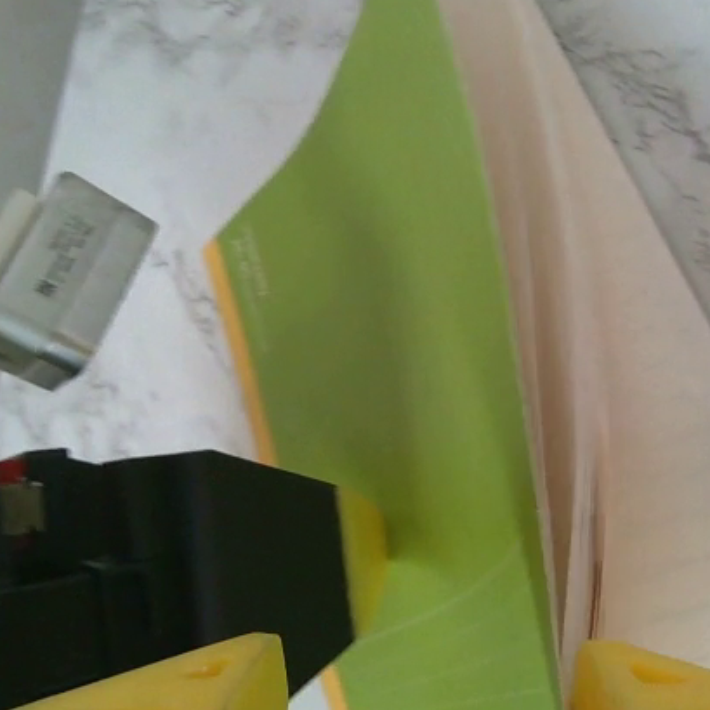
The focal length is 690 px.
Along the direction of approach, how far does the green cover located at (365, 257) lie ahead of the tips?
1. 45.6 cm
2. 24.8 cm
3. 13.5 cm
3. 13.5 cm

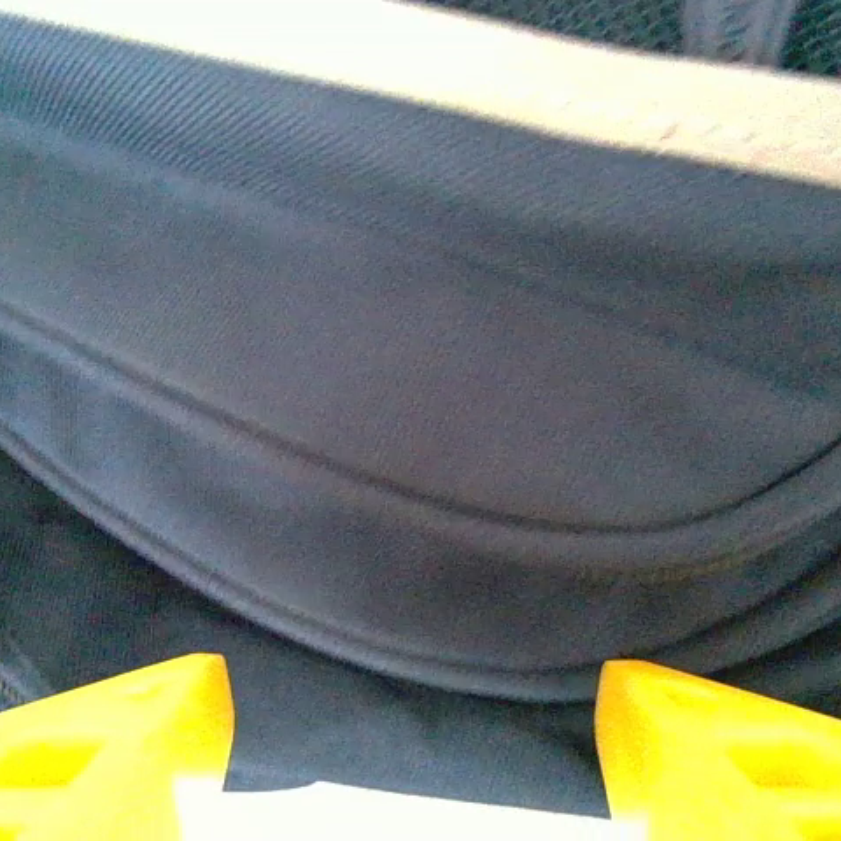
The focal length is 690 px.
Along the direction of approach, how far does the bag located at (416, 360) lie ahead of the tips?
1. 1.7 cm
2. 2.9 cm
2. 2.9 cm

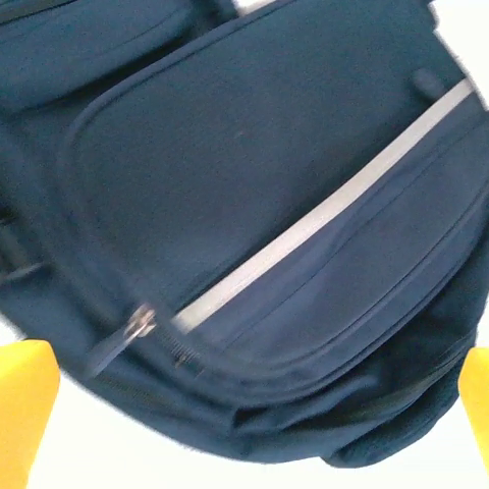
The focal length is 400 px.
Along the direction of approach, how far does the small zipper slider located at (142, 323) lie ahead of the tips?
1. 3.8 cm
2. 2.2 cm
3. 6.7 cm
3. 6.7 cm

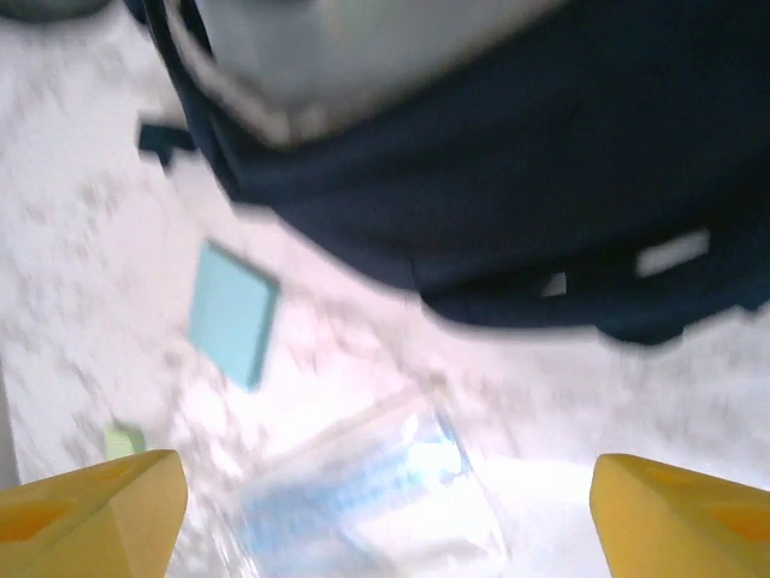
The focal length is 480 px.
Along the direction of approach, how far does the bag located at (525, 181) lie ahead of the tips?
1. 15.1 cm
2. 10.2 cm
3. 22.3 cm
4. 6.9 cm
4. 6.9 cm

